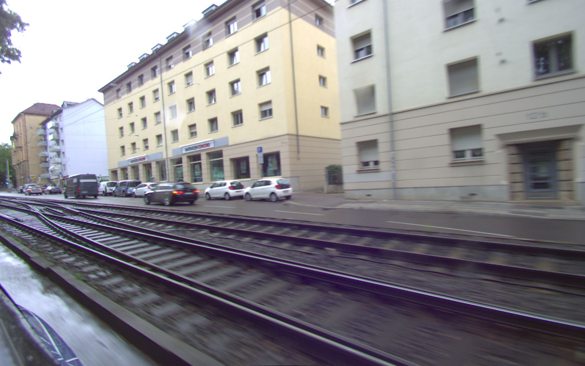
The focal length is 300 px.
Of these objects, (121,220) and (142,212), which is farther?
(142,212)

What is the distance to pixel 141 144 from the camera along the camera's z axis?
1615 inches

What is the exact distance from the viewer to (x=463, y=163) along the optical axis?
13.7 meters

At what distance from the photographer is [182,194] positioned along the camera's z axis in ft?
58.7

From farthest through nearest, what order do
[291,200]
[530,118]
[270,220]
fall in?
[291,200] > [530,118] > [270,220]

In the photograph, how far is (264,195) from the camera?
65.1ft

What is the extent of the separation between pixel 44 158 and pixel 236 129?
75021 millimetres

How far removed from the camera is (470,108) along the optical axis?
1342 centimetres

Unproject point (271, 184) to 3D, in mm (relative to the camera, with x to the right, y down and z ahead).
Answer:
(-1048, 169, 19564)

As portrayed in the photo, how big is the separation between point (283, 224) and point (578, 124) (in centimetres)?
1162

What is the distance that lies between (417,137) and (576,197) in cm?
631

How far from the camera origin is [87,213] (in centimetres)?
1618

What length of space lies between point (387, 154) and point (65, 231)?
14151mm

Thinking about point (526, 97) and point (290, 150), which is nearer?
point (526, 97)

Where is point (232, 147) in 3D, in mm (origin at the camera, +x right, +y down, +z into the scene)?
(-5215, -3164, 28765)

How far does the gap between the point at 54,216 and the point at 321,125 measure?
20.8 meters

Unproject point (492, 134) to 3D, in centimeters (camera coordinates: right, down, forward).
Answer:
(873, -198, 1300)

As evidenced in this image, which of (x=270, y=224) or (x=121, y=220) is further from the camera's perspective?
(x=121, y=220)

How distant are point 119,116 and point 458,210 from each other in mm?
48365

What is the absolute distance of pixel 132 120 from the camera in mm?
42604

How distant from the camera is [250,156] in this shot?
89.1 ft

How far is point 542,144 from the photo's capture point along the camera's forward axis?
41.0 feet

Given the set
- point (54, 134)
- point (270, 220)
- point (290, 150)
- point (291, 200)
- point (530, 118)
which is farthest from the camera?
point (54, 134)
